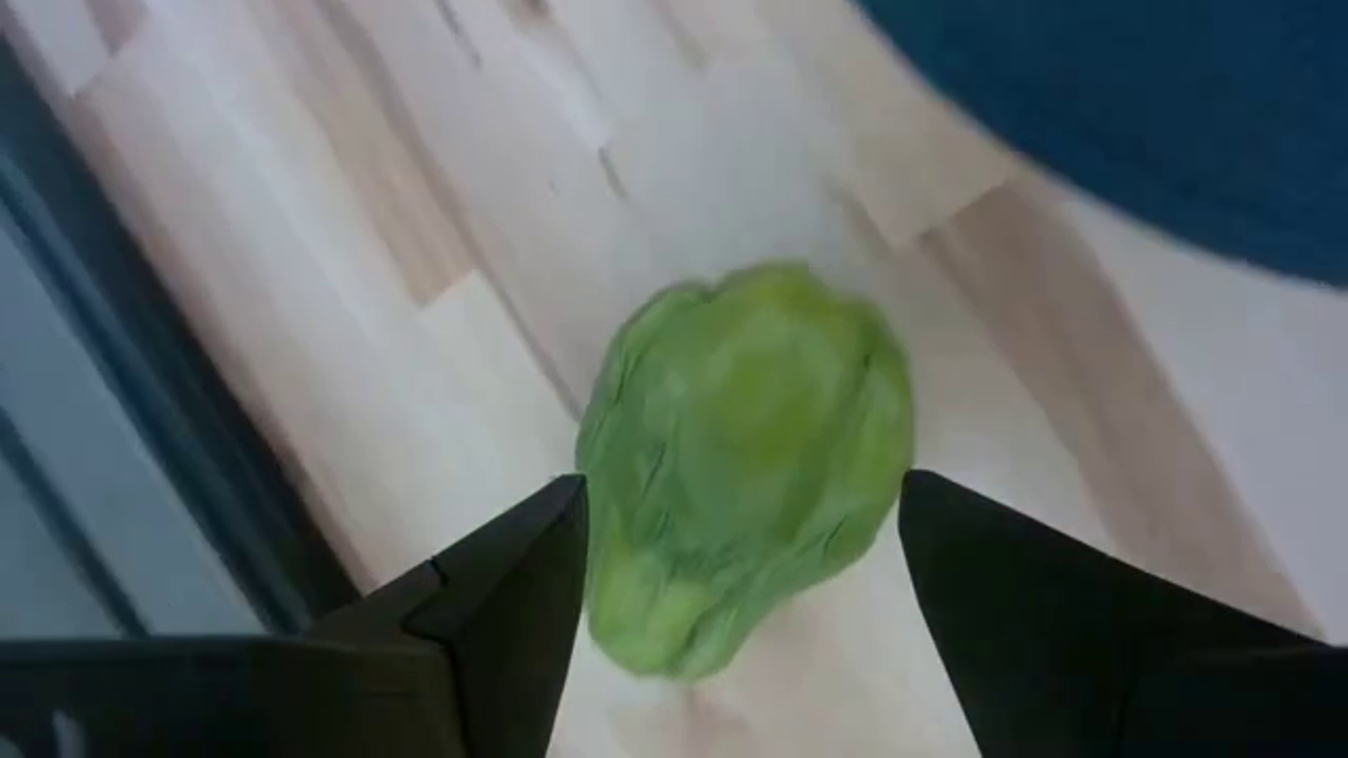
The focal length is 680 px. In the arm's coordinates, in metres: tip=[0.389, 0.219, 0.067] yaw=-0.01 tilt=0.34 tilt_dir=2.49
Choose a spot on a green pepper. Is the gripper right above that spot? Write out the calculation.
Green pepper: at (742, 451)
Going straight down, the gripper lands at: (757, 481)
Error right in the picture ~ -0.003 m
Error up in the picture ~ 0.005 m
Picture right, in the arm's axes = (cos(yaw), sin(yaw)) = (cos(-0.01), sin(-0.01)) = (1.000, -0.010)
Picture up, in the arm's axes = (-sin(yaw), cos(yaw)) = (0.010, 1.000)
Move = error right * picture right + error up * picture up = -0.003 * (1.000, -0.010) + 0.005 * (0.010, 1.000) = (-0.003, 0.005) m
Goal = tip + move = (0.389, 0.219) + (-0.003, 0.005) = (0.386, 0.224) m
Length of the move = sqrt((-0.003)**2 + 0.005**2) = 0.006 m
Lined up (within 0.02 m)? 0.006 < 0.02, so yes
